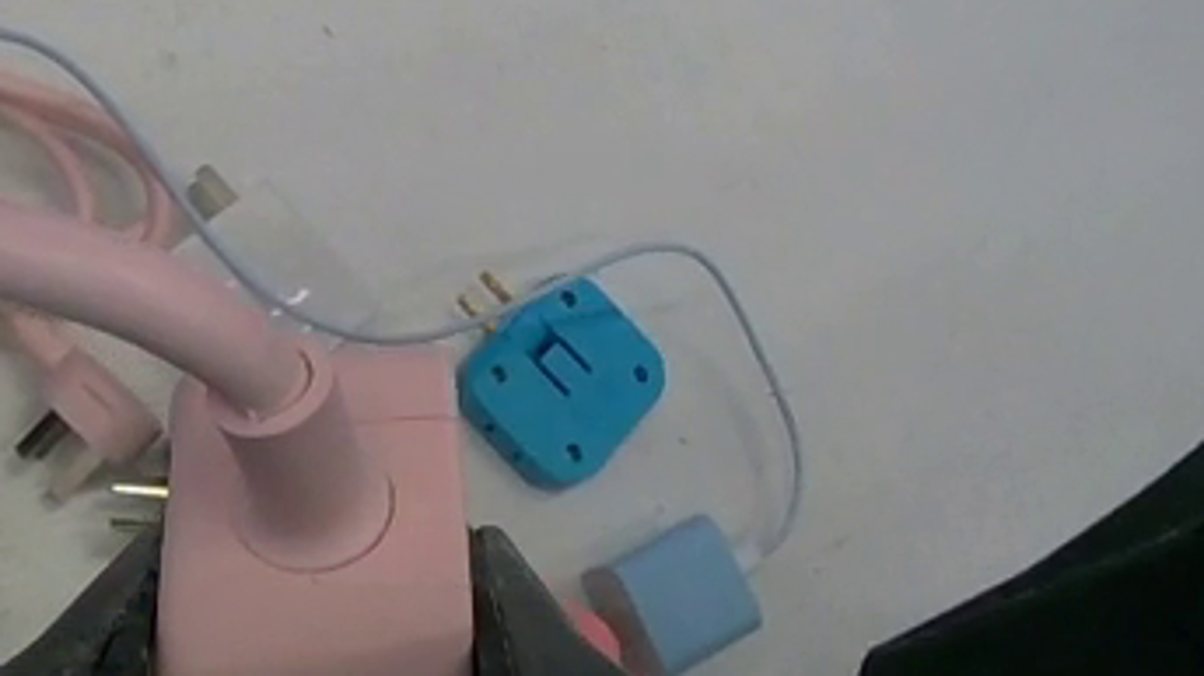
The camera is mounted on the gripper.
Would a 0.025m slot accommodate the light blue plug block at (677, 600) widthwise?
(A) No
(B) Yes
(A) No
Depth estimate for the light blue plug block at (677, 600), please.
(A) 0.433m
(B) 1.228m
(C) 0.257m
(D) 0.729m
(A) 0.433m
